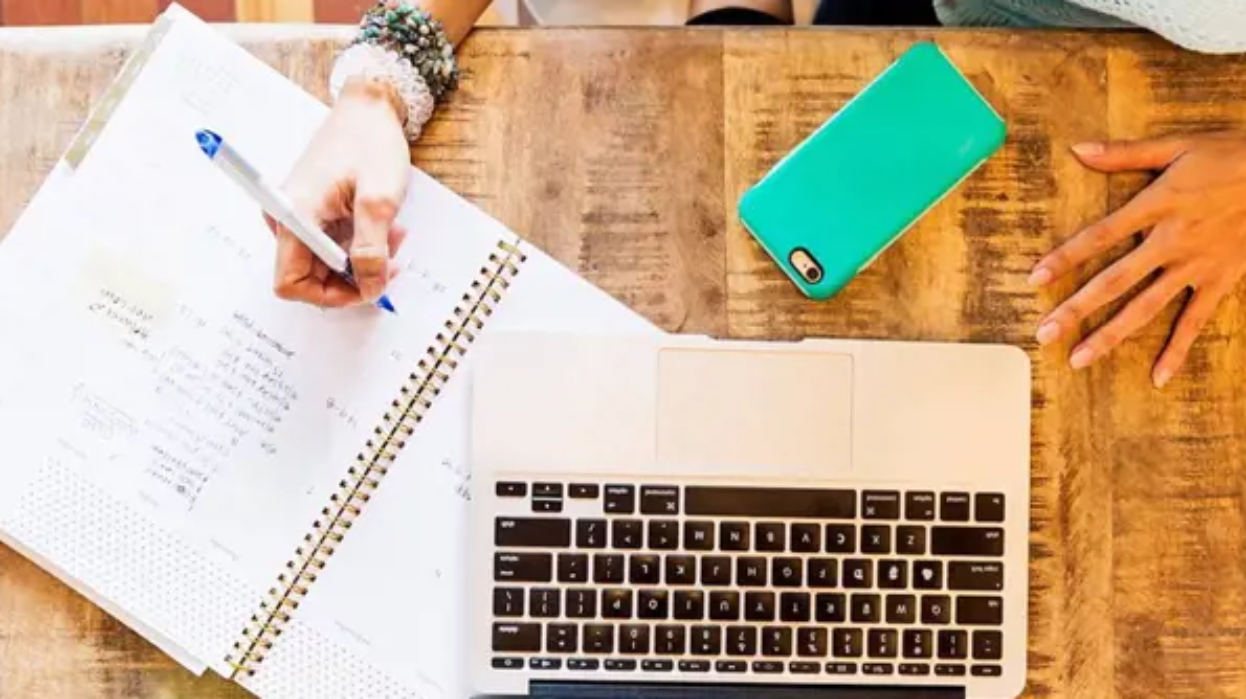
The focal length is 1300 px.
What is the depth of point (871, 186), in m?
0.786
